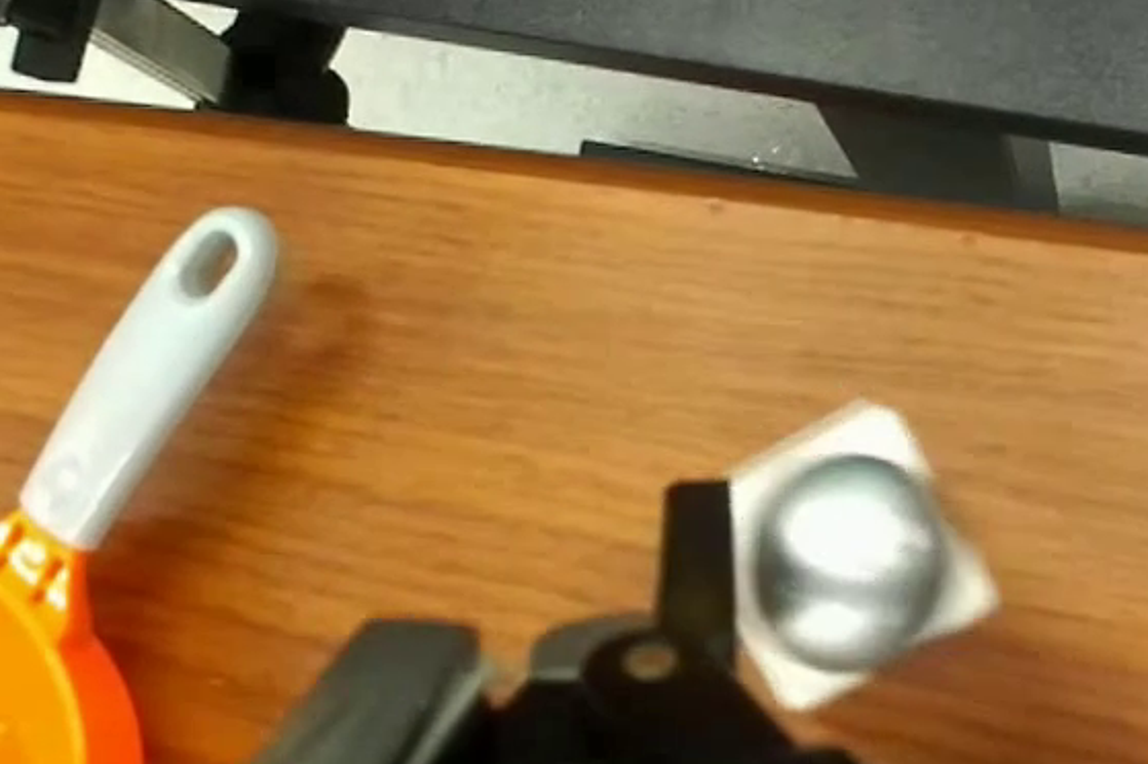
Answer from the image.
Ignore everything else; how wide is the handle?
Somewhere near 0.7 inches.
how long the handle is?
Somewhere around 2.6 inches.
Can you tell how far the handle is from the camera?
Depth: 10.2 inches.
